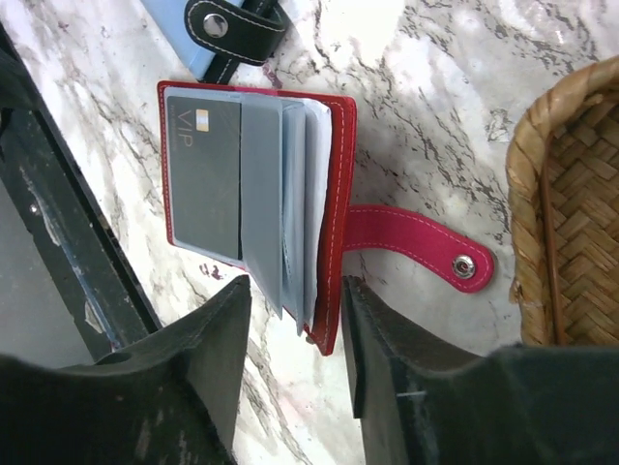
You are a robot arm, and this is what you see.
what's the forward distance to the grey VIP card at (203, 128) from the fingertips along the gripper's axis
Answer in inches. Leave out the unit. 3.6
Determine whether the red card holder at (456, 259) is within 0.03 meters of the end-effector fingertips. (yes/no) No.
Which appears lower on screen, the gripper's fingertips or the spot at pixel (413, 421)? The spot at pixel (413, 421).
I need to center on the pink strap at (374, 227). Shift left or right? right
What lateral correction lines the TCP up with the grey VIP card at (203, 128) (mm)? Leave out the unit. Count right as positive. -52
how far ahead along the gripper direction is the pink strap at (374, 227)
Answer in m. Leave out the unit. 0.029
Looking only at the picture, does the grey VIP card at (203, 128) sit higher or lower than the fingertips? Higher.
